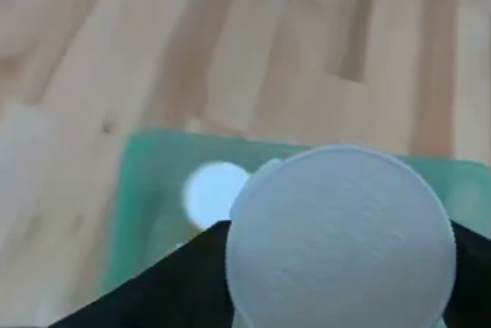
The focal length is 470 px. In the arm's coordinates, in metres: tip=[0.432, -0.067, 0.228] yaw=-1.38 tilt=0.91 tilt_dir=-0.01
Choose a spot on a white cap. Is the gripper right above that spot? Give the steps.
White cap: pixel (340, 260)
Spot straight below the gripper: (340, 243)
Error right in the picture ≈ -0.005 m
Error up in the picture ≈ -0.009 m
Picture right, in the arm's axes = (cos(yaw), sin(yaw)) = (cos(-1.38), sin(-1.38)) = (0.190, -0.982)
Picture up, in the arm's axes = (-sin(yaw), cos(yaw)) = (0.982, 0.190)
Move = error right * picture right + error up * picture up = -0.005 * (0.190, -0.982) + (-0.009) * (0.982, 0.190) = (-0.010, 0.003) m
Target = tip + move = (0.432, -0.067) + (-0.010, 0.003) = (0.422, -0.064) m
Length of the move = sqrt((-0.010)^2 + 0.003^2) = 0.010 m
Lined up (within 0.02 m)? 0.010 < 0.02, so yes
